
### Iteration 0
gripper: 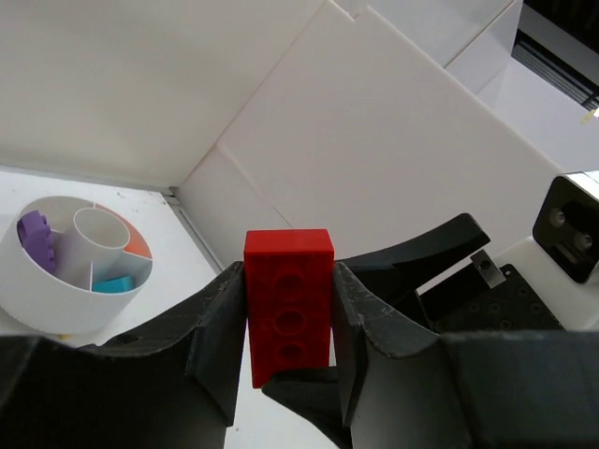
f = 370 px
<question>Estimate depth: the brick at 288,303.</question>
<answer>It's 0.135 m away.</answer>
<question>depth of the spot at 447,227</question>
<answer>Approximately 0.202 m.</answer>

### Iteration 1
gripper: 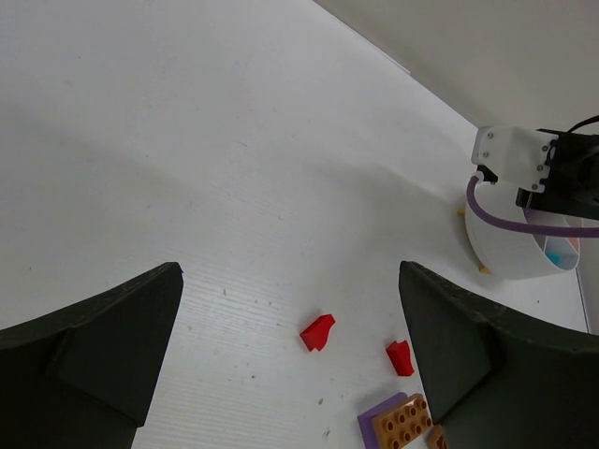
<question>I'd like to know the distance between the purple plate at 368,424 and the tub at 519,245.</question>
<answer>The distance is about 0.290 m.</answer>
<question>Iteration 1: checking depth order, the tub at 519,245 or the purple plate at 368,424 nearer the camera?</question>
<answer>The purple plate is closest.</answer>
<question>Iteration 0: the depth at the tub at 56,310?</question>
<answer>Its depth is about 0.366 m.</answer>
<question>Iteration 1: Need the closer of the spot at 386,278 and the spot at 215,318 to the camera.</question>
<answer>The spot at 215,318, it seems.</answer>
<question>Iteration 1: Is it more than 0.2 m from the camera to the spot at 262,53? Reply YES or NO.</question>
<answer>YES</answer>
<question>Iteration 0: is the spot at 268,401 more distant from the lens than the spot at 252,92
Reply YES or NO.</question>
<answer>NO</answer>
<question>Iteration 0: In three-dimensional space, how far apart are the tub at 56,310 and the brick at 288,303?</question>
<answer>Around 0.340 m.</answer>
